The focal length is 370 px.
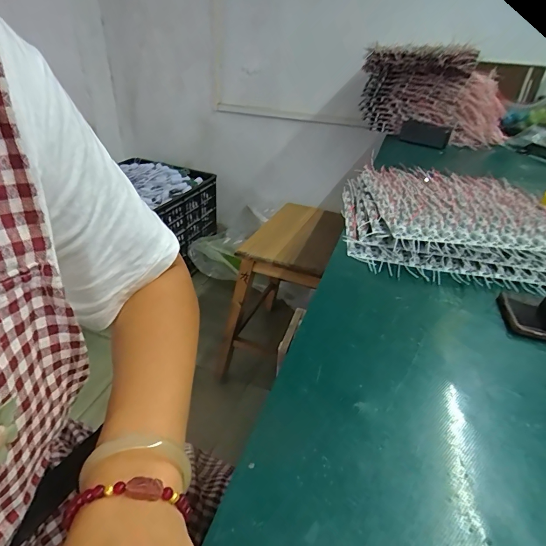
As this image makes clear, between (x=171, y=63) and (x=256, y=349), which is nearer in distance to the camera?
(x=256, y=349)

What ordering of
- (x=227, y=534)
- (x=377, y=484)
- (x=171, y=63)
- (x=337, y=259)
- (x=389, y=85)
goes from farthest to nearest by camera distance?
(x=171, y=63) > (x=389, y=85) > (x=337, y=259) > (x=377, y=484) > (x=227, y=534)

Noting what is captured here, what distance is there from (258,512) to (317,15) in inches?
52.69

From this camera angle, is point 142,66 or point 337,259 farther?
point 142,66

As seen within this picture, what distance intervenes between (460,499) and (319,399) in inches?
4.52

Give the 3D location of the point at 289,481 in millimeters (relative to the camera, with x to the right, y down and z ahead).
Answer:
(11, 142, 253)

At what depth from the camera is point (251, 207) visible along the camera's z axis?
1635 mm

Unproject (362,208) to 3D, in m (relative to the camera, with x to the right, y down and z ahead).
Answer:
(0.146, -0.105, 0.603)

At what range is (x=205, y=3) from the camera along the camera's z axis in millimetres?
1335

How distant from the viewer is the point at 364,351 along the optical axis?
363 millimetres

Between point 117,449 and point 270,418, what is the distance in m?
0.118

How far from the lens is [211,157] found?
5.325 feet

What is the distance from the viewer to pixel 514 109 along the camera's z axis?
3.071 feet

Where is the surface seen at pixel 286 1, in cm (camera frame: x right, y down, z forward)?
(4.5, -91.7, 125.0)

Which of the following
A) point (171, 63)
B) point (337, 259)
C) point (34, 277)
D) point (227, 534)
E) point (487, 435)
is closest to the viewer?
point (34, 277)

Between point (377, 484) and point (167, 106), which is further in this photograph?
point (167, 106)

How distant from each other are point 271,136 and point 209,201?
1.297ft

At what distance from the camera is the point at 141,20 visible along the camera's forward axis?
56.17 inches

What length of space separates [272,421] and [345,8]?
3.934ft

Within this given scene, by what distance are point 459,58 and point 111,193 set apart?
3.173ft

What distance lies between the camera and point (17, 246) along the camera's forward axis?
172 millimetres

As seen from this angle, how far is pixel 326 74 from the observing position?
3.953 ft

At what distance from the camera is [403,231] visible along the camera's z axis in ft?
1.679
